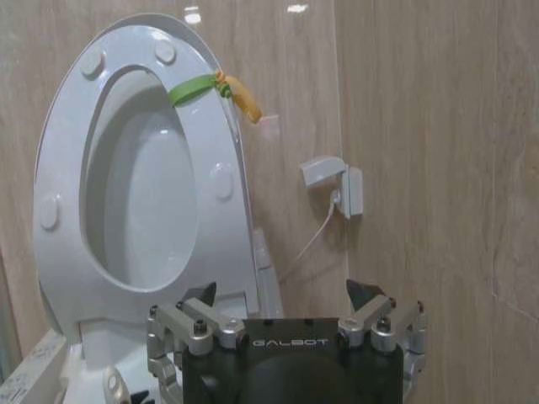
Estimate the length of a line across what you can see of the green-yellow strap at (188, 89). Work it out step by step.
Actual size ≈ 8.6 cm
Opposite edges: (169, 99), (215, 76)
Size in pixels = √((215 - 169)² + (99 - 76)²) = 51 px
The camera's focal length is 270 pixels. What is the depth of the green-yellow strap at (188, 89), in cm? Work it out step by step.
Distance from the camera = focal length × actual size / size in pixels = 270 × 8.6 / 51 = 45.5 cm
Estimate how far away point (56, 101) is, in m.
0.478
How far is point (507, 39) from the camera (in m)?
0.326
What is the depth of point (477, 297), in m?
0.408
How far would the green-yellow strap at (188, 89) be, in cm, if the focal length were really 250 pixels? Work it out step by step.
Distance from the camera = focal length × actual size / size in pixels = 250 × 8.6 / 51 = 42.2 cm
